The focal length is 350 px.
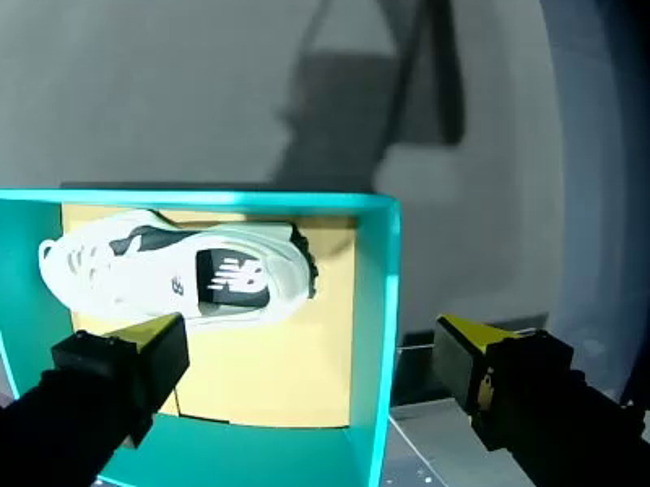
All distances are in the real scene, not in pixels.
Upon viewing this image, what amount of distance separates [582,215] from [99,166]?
1494 millimetres

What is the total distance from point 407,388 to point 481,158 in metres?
0.291

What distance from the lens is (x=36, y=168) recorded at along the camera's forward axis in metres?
0.328

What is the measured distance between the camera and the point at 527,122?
0.360m

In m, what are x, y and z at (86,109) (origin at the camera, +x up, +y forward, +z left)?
(0.153, 0.323, 0.294)

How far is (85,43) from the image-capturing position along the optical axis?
30.9cm

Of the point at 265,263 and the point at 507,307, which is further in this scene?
the point at 507,307

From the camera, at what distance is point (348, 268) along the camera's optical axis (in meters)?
0.364

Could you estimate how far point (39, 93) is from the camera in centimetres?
31.3

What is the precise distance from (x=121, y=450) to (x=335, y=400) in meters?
0.263

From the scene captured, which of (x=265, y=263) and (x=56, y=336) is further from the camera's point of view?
(x=56, y=336)

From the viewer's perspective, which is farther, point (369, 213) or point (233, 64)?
point (233, 64)

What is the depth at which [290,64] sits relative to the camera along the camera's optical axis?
33.4 cm

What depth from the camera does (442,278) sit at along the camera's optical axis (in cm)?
37.7

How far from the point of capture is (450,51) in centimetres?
34.2

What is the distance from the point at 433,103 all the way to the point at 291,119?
160mm

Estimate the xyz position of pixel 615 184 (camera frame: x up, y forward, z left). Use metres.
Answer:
(0.206, 1.099, -1.278)
